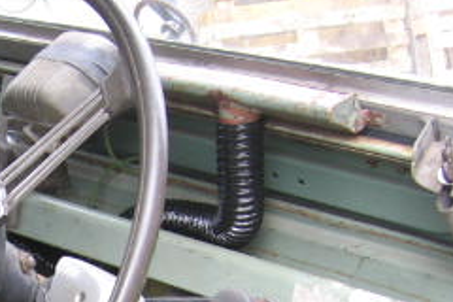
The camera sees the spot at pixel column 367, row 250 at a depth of 1.41 metres.
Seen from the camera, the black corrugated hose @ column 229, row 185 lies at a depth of 1.44 metres.
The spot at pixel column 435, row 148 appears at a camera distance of 1.29 metres.
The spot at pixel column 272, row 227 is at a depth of 1.47 metres.
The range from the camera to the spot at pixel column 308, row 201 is 1.45 metres.
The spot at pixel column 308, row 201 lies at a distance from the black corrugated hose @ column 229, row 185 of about 0.07 metres.
